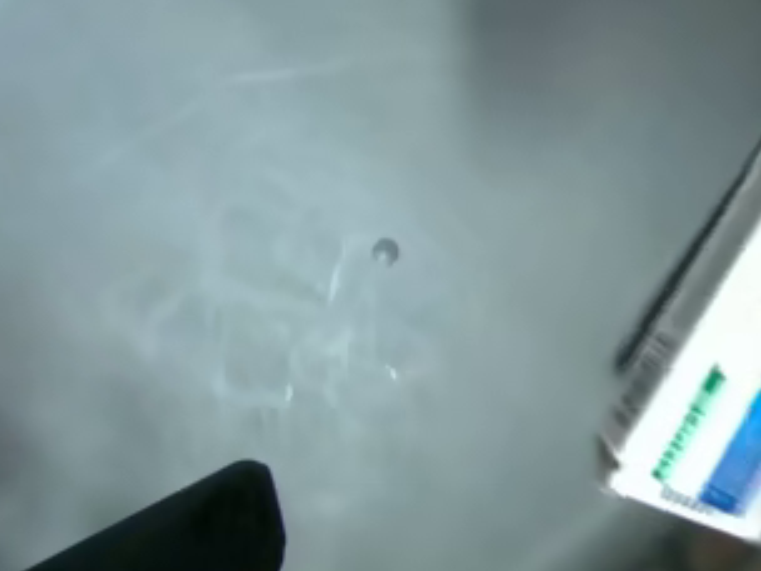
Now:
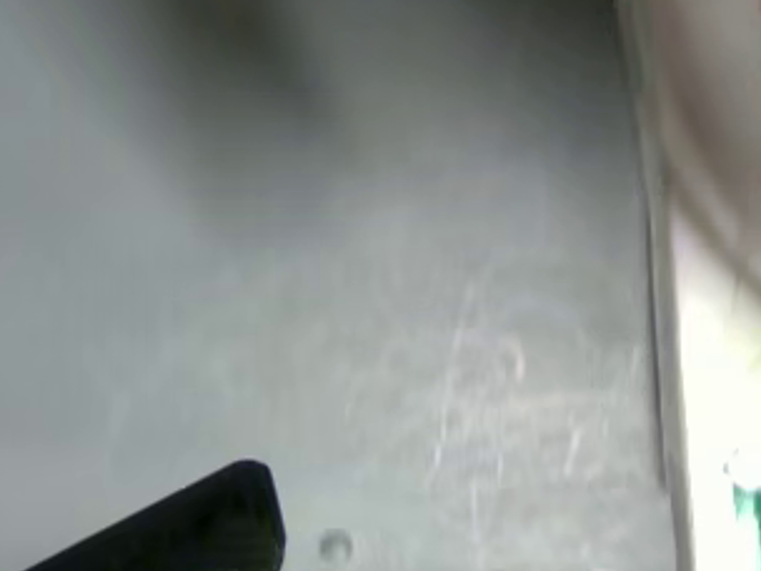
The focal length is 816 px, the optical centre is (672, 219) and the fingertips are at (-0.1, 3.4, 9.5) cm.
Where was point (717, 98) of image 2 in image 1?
out of view
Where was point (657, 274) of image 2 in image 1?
[730, 215]
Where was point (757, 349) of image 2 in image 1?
out of view
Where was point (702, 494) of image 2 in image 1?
[690, 356]
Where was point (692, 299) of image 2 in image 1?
out of view
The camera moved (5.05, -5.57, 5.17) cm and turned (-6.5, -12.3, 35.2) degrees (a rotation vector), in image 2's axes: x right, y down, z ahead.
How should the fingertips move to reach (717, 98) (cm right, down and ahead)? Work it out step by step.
Same point in image 1: out of view, so can't triangulate
Depth by eye ≈ 13.5 cm
Right of the camera = (x − centre x) × depth ÷ focal length = (717 − 672) × 13.5 ÷ 816 = 0.7 cm
Down from the camera = (y − centre y) × depth ÷ focal length = (98 − 219) × 13.5 ÷ 816 = -2.0 cm
From the fingertips = (right, down, depth) − fingertips = (0.7, -2.0, 13.5) − (-0.1, 3.4, 9.5) = (0.8, -5.4, 4.0) cm
Between the fingers? no
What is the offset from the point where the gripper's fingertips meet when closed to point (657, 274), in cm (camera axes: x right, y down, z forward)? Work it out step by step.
Same point in image 1: (730, 215)
Lens distortion: small
With the camera's turn undone = (730, 215) rotated by (6.5, 12.3, -35.2) degrees = (860, 37)
Disparity in y = 37 − 274 = -237 px
Pixels from centre = 37 − 219 = -182 px
Depth = (focal length × move down − pixels from centre × move ahead) ÷ disparity = (816 × (-5.57) − (-182) × 5.17) ÷ (-237) = (-4545.12 − (-940.94)) ÷ (-237) = -3604.18 ÷ (-237) = 15.2 cm
Right of the camera = (x − centre x) × depth ÷ focal length = (657 − 672) × 15.2 ÷ 816 = -0.3 cm
Down from the camera = (y − centre y) × depth ÷ focal length = (274 − 219) × 15.2 ÷ 816 = 1.0 cm
From the fingertips = (right, down, depth) − fingertips = (-0.3, 1.0, 15.2) − (-0.1, 3.4, 9.5) = (-0.2, -2.4, 5.7) cm
Between the fingers? no
